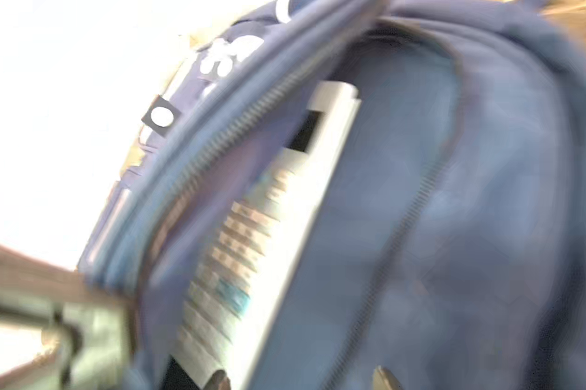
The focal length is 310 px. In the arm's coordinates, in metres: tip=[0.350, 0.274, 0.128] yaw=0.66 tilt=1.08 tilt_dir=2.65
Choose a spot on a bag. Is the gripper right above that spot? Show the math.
Bag: at (513, 265)
Where the gripper would land: (361, 363)
Error right in the image ≈ 0.060 m
Error up in the image ≈ 0.029 m
Image right, in the arm's axes = (cos(yaw), sin(yaw)) = (cos(0.66), sin(0.66)) = (0.790, 0.613)
Image up, in the arm's axes = (-sin(yaw), cos(yaw)) = (-0.613, 0.790)
Move = error right × image right + error up × image up = 0.060 × (0.790, 0.613) + 0.029 × (-0.613, 0.790) = (0.030, 0.060) m
New position = tip + move = (0.350, 0.274) + (0.030, 0.060) = (0.380, 0.334) m
Length of the move = √(0.030² + 0.060²) = 0.067 m
Lined up (within 0.02 m)? 0.067 ≥ 0.02, so no
